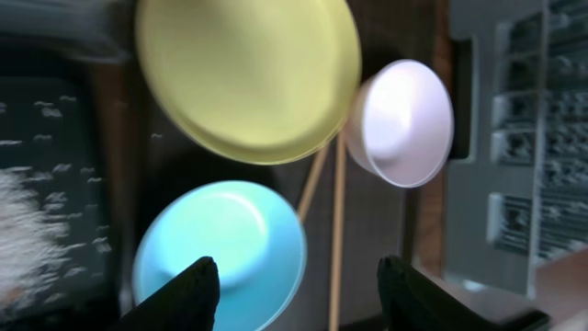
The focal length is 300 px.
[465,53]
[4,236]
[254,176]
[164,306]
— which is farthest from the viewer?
[465,53]

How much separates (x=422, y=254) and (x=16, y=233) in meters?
0.394

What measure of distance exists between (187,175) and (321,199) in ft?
0.424

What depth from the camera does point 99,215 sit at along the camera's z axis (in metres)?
0.212

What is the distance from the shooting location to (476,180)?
1.156 ft

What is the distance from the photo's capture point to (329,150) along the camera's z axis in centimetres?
29.8

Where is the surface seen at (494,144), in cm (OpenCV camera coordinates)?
(22.4, -2.4, 33.4)

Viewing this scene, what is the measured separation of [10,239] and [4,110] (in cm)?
8.1

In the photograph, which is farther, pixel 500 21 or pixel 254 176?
pixel 500 21

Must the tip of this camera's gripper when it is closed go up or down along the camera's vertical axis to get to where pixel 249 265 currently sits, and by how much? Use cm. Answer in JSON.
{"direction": "down", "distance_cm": 5.5}

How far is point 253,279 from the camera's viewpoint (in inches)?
10.30

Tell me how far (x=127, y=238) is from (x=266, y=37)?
0.197 metres

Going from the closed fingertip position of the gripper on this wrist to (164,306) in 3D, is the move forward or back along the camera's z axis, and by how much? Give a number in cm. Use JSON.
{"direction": "back", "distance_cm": 3.2}

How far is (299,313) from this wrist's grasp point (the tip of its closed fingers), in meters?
0.231

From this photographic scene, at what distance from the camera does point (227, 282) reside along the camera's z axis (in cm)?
25.9

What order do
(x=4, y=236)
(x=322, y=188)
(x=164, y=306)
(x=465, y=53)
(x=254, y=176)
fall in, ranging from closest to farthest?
(x=164, y=306) < (x=4, y=236) < (x=254, y=176) < (x=322, y=188) < (x=465, y=53)

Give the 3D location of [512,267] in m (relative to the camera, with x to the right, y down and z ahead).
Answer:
(0.238, 0.111, 0.325)

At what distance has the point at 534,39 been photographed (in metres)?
0.295

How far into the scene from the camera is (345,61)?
28.5 centimetres

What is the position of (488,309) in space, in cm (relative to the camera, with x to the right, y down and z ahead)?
(29.7, 22.2, 45.7)

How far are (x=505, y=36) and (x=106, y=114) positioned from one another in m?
0.389

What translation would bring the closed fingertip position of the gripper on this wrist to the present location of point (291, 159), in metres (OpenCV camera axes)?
(-0.003, -0.039, 0.161)

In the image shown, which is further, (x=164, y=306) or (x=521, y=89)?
(x=521, y=89)

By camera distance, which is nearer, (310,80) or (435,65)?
(310,80)

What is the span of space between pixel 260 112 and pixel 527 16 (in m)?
0.288

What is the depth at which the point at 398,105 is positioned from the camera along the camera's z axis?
0.324 m

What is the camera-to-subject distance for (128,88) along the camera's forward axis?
0.214 metres
